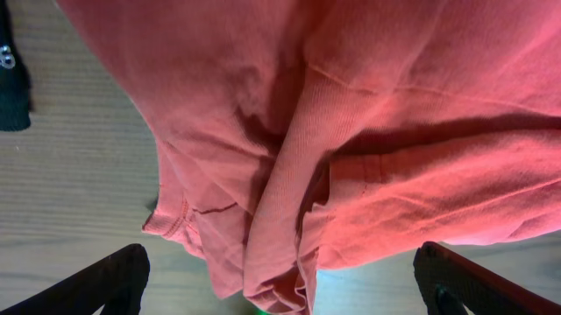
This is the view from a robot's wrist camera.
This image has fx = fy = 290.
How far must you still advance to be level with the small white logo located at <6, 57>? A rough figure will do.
5 centimeters

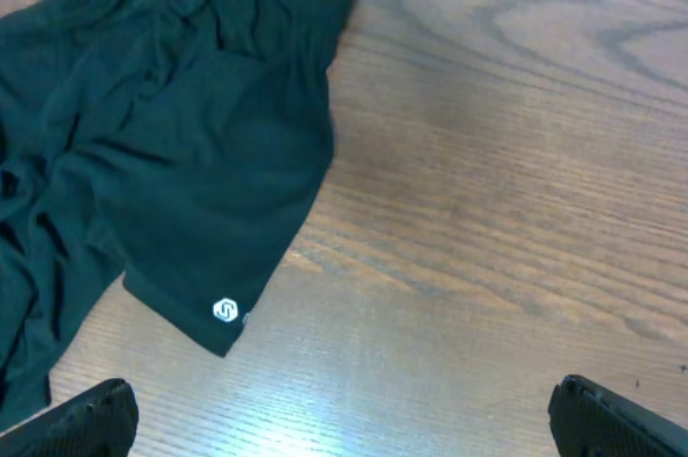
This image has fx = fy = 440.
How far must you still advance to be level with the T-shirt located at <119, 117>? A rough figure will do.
30 centimeters

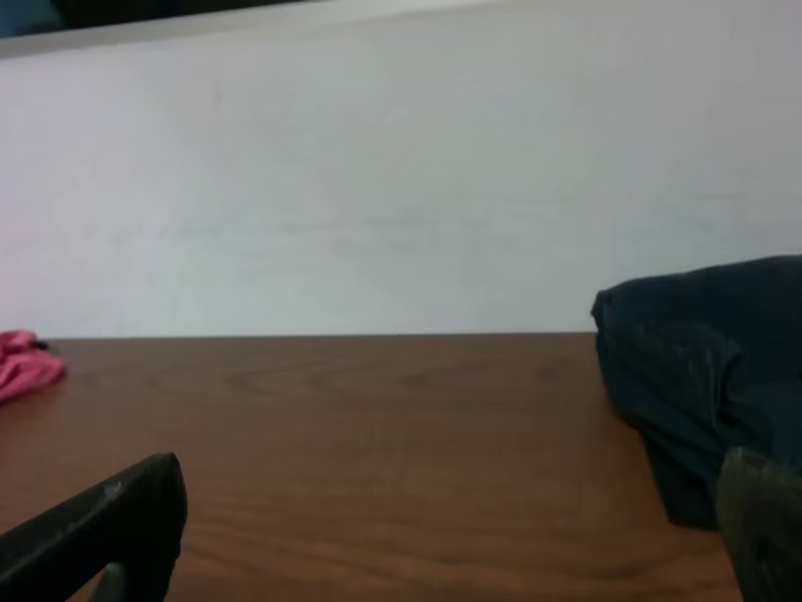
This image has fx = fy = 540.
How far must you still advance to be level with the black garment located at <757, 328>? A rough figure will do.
32 centimeters

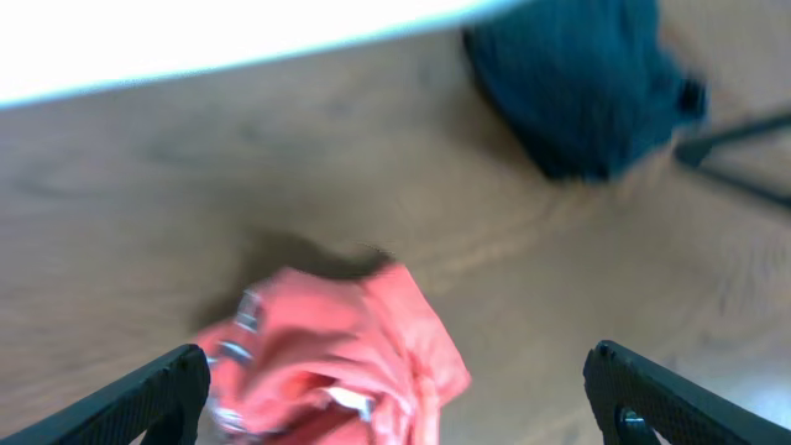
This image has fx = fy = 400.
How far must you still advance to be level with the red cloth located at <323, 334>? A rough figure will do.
14 centimeters

